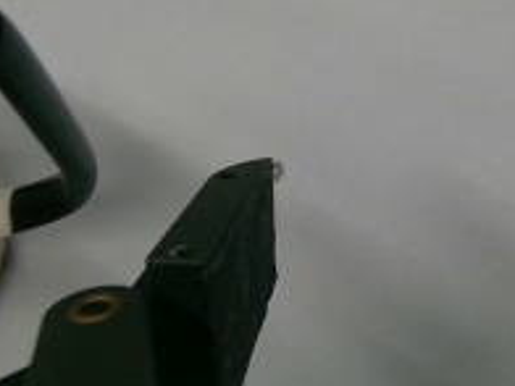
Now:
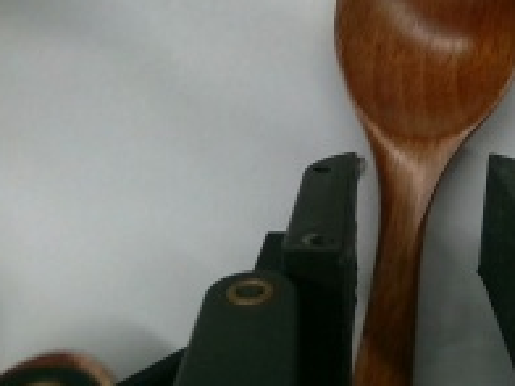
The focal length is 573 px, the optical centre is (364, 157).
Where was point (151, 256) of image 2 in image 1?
out of view
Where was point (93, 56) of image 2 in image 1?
hidden
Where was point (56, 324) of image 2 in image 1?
out of view
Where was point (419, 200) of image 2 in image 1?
out of view
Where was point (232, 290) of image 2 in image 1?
on the gripper
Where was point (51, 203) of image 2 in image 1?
out of view
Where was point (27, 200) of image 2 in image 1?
out of view
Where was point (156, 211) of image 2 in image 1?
out of view
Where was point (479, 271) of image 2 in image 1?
on the gripper
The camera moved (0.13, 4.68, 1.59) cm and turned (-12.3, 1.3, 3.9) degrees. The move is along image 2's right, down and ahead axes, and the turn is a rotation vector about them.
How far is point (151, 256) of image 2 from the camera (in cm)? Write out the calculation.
In image 1: out of view, so can't triangulate
Estimated depth ≈ 11.9 cm
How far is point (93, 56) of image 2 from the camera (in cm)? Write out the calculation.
In image 1: hidden, so can't triangulate
Estimated depth ≈ 13.6 cm
